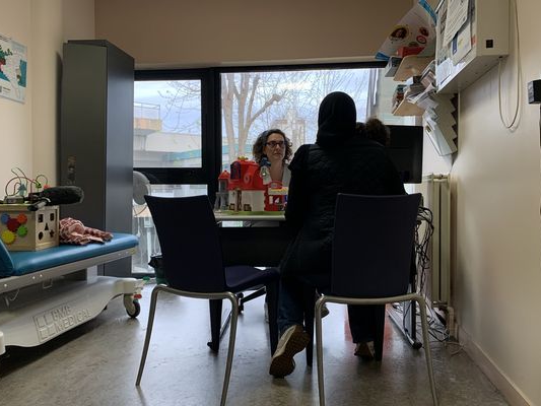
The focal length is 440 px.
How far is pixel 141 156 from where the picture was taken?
438 centimetres

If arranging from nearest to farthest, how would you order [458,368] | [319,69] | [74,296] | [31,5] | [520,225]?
[520,225] < [458,368] < [74,296] < [31,5] < [319,69]

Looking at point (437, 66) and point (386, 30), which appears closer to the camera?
point (437, 66)

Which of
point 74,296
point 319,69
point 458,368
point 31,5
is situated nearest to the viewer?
point 458,368

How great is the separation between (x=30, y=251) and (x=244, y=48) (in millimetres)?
2606

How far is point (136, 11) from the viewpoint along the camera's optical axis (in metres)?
4.16

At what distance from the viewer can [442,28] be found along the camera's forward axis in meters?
2.33

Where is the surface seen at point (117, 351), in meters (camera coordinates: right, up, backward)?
(-0.81, -0.79, -2.35)

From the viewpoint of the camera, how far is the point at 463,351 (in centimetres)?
229

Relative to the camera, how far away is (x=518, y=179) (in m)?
1.67

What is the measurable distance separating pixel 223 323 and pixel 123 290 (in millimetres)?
704

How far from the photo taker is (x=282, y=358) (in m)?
1.88

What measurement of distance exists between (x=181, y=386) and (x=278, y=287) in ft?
1.95

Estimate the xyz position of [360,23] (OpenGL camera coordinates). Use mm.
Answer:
(804, 1593, -3896)

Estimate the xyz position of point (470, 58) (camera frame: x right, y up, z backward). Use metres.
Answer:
(0.85, 0.61, -1.85)

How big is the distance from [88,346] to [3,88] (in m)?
1.95

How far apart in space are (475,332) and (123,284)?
6.98ft

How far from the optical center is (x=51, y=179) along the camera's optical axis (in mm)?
3588

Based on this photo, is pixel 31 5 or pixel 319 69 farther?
pixel 319 69

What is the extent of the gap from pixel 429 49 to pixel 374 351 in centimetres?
206

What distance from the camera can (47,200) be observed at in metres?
2.41

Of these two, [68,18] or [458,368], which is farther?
[68,18]

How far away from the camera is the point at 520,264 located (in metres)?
1.67
